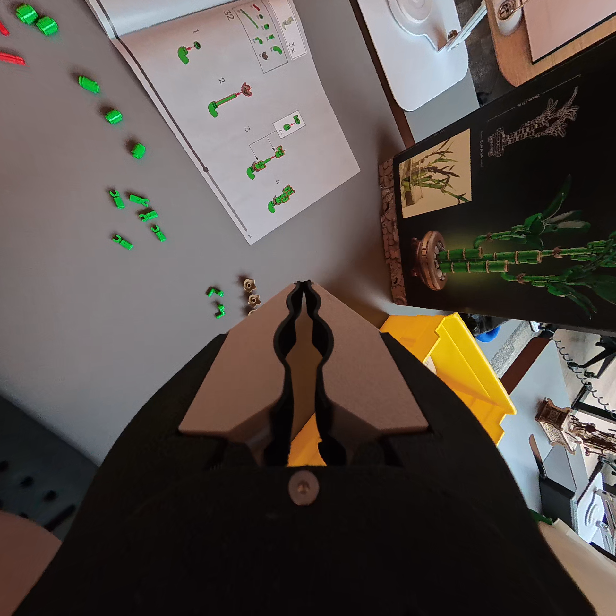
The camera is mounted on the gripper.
Along the viewing direction, how far away is the grey table at pixel (66, 300)?
[A] 357 mm [B] 218 mm
=> B
How far away does the spot at (66, 519) sit from the point where this was shot?
[A] 219 mm [B] 132 mm
=> A
please estimate depth for the box at pixel (500, 216)
[A] 233 mm [B] 658 mm [C] 391 mm [D] 1106 mm
=> A
